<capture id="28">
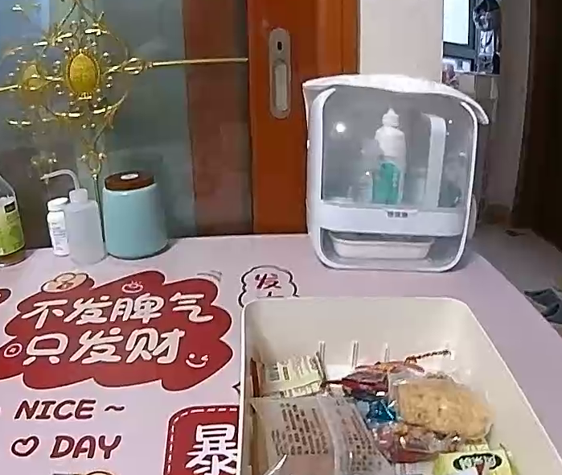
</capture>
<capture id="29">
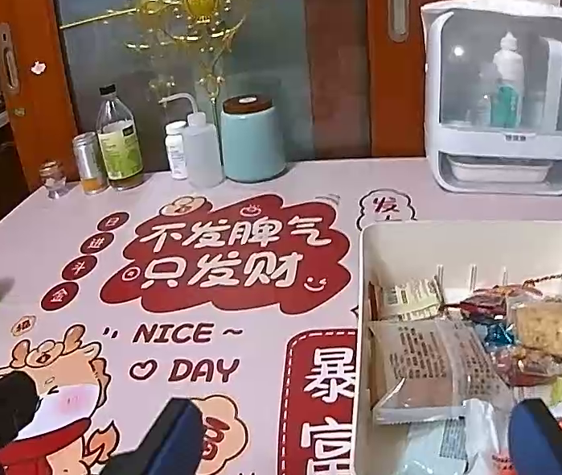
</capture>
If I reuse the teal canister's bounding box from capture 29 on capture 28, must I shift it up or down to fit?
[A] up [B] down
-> B
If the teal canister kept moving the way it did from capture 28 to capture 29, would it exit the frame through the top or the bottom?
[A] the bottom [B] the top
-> B
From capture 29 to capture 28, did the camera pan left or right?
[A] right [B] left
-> A
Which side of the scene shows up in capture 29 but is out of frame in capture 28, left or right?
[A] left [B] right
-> A
